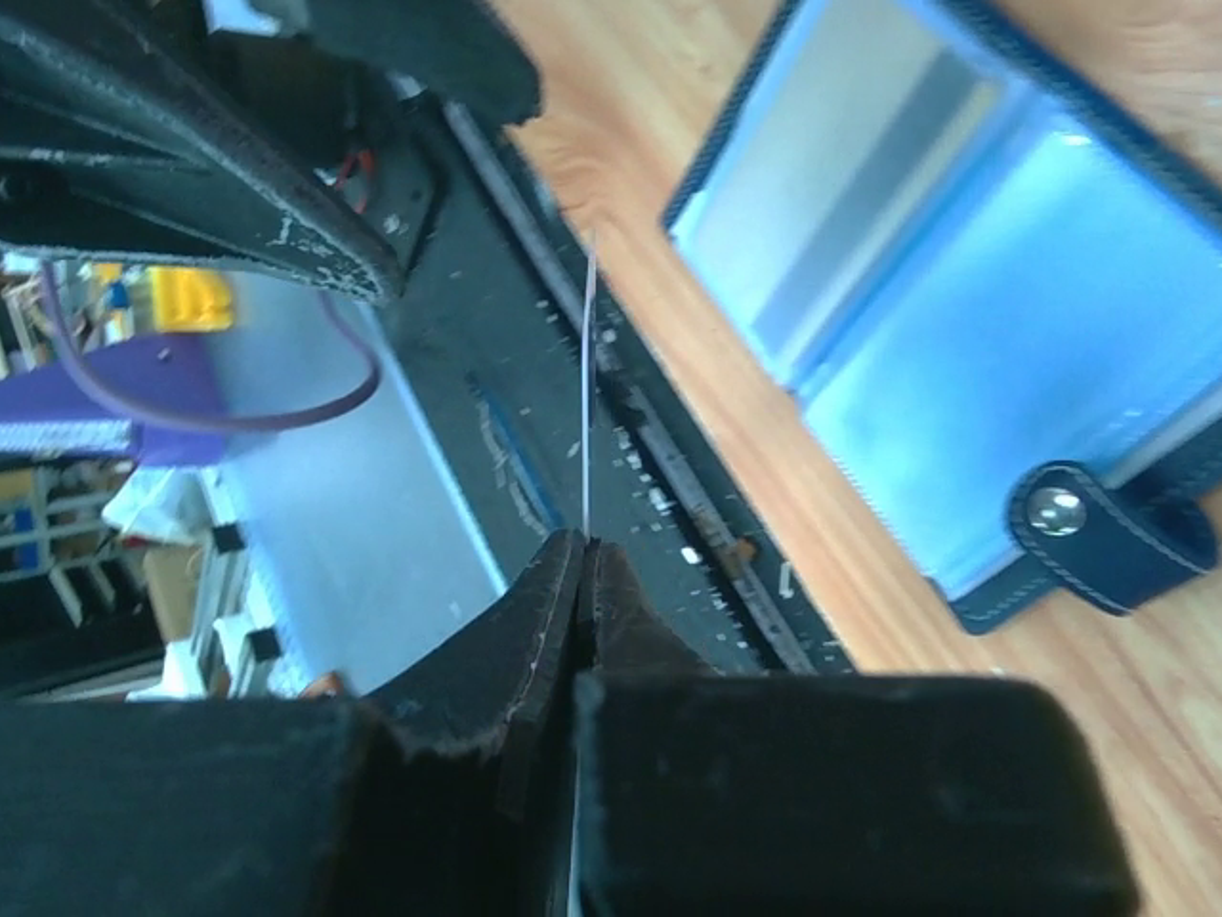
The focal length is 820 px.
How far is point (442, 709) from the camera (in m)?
0.07
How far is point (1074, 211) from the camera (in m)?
0.17
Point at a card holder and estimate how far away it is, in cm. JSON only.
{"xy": [1051, 339], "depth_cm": 17.4}
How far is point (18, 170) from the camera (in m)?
0.15
